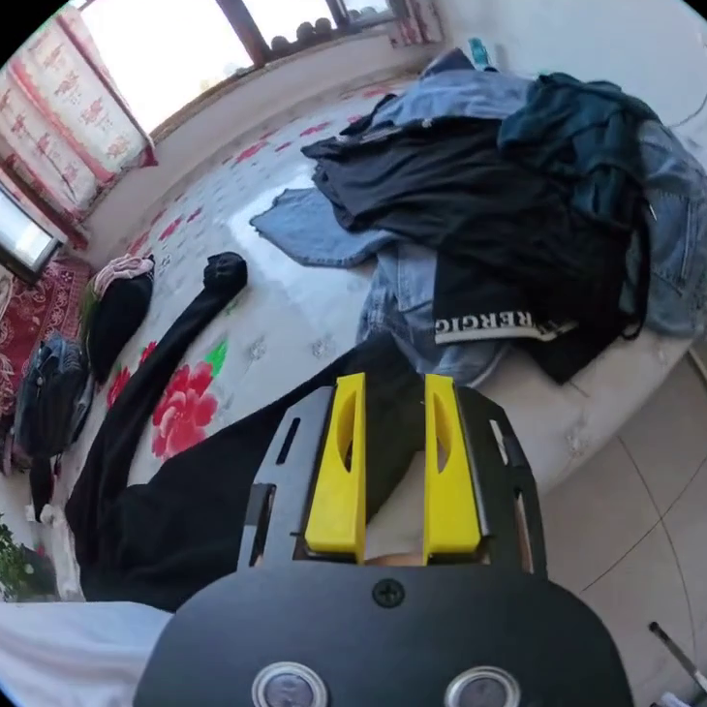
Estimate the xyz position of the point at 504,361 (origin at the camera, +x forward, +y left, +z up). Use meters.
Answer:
(0.295, -0.182, -0.007)

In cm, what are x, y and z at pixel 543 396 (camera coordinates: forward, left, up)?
(26.1, -21.9, -4.6)

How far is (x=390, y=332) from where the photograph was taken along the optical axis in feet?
1.10

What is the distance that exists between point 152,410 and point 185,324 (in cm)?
20.2

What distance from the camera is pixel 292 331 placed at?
1.445 ft

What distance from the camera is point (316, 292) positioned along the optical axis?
1.519 ft

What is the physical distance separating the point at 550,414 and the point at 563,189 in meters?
0.32

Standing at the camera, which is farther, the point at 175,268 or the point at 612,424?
the point at 175,268

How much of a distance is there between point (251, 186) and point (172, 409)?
0.82 meters

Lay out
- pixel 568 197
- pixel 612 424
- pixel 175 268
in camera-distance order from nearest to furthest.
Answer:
pixel 612 424, pixel 568 197, pixel 175 268

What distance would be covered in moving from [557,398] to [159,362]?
70.8 cm

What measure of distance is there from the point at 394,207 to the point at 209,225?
0.77 m

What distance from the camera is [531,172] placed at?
0.30 m

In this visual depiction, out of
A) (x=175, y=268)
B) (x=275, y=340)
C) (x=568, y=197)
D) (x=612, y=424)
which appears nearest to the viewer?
(x=612, y=424)

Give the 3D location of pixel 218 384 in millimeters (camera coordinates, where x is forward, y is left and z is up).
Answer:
(449, 242, -51)

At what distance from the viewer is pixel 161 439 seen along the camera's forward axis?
0.45 meters

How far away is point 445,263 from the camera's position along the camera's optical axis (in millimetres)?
307

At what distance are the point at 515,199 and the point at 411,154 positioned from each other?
0.790 feet

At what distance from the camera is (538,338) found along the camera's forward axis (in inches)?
10.24

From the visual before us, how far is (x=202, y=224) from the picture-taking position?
34.52 inches

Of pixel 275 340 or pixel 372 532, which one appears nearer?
pixel 372 532

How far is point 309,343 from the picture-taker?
417 mm

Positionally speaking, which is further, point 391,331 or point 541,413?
point 391,331
